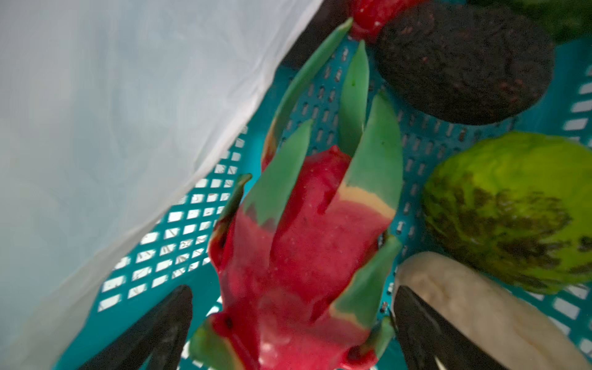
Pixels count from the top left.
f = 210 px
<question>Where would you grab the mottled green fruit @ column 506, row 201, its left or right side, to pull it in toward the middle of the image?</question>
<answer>left</answer>
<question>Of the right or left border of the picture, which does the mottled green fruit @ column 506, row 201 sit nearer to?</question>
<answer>right</answer>
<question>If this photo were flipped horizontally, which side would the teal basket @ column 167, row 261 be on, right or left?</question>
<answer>right</answer>
